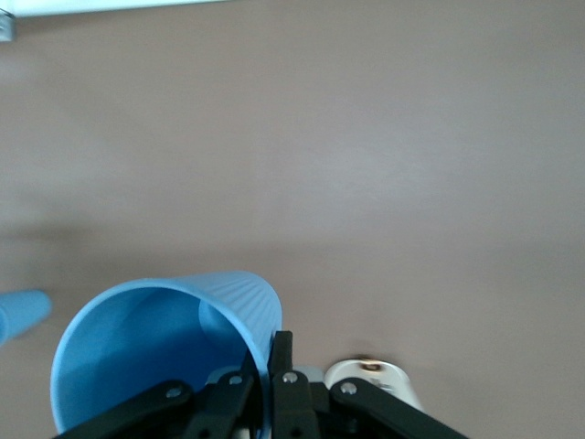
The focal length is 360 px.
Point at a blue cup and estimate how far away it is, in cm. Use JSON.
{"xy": [149, 331], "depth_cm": 18.9}
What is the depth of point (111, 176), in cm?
60.5
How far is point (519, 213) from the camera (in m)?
0.572
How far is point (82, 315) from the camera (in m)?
0.139
